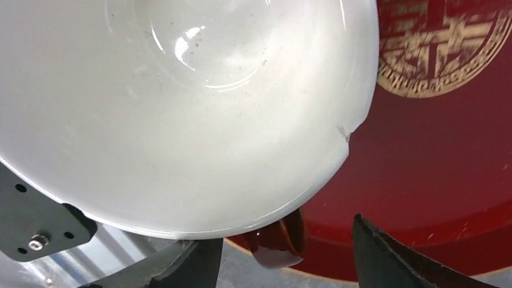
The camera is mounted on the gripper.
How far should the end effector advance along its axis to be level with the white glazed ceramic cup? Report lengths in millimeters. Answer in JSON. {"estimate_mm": 27}
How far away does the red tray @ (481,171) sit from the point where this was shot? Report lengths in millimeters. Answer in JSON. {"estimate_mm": 197}
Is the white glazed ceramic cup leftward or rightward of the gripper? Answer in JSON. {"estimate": "left"}
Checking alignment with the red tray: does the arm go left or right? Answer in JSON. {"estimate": "right"}
